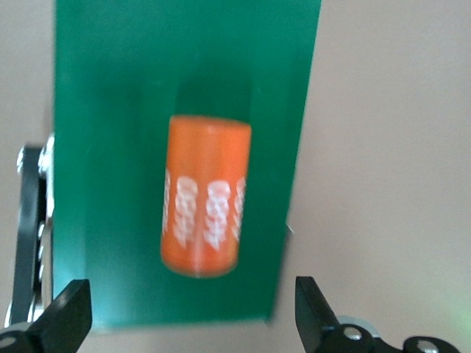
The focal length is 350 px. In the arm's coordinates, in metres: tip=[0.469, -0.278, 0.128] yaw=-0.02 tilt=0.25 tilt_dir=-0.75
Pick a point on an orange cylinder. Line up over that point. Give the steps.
Orange cylinder: pixel (209, 148)
Where the gripper would land: (189, 260)
Gap right in the image ≈ 0.013 m
Gap up in the image ≈ 0.061 m
Image right, in the arm's axes = (cos(yaw), sin(yaw)) = (cos(-0.02), sin(-0.02)) = (1.000, -0.020)
Image up, in the arm's axes = (-sin(yaw), cos(yaw)) = (0.020, 1.000)
Move = gap right × image right + gap up × image up = 0.013 × (1.000, -0.020) + 0.061 × (0.020, 1.000) = (0.014, 0.061) m
New position = tip + move = (0.469, -0.278) + (0.014, 0.061) = (0.483, -0.217) m
Length of the move = √(0.014² + 0.061²) = 0.063 m
Lined up already (within 0.02 m)? 0.063 ≥ 0.02, so no
